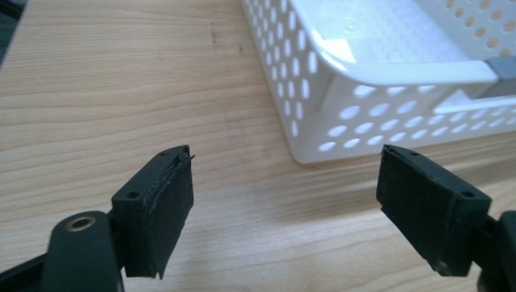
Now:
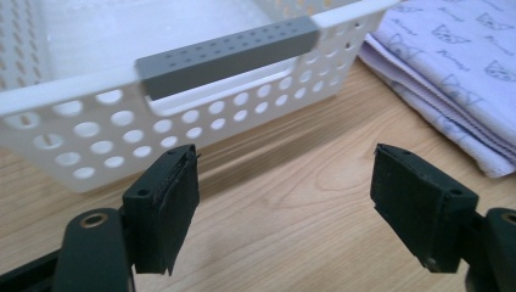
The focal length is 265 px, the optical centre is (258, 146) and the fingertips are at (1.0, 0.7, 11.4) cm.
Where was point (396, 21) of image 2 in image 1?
out of view
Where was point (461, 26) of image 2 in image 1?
out of view
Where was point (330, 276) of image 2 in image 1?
out of view
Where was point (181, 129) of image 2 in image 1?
[418, 128]
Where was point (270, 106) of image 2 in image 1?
[485, 126]
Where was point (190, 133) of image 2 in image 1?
[417, 133]
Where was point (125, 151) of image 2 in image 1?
[367, 136]
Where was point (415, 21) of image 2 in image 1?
out of view
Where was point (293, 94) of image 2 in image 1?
[510, 119]
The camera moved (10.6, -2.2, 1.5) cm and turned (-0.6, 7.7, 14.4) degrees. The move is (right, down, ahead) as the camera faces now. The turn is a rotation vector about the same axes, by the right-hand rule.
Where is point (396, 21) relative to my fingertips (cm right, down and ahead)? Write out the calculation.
Same point in image 1: out of view, so can't triangulate
Depth ≈ 23.0 cm
Right of the camera ≈ 12.1 cm
Down from the camera ≈ -11.0 cm
From the fingertips = (right, down, depth) − fingertips = (12.1, -11.0, 23.0) − (1.0, 0.7, 11.4) = (11.1, -11.7, 11.6) cm
Between the fingers? no
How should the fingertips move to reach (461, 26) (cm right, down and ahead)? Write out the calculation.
Same point in image 1: out of view, so can't triangulate
Depth ≈ 23.3 cm
Right of the camera ≈ 18.1 cm
Down from the camera ≈ -10.7 cm
From the fingertips = (right, down, depth) − fingertips = (18.1, -10.7, 23.3) − (1.0, 0.7, 11.4) = (17.1, -11.4, 11.9) cm
Between the fingers? no
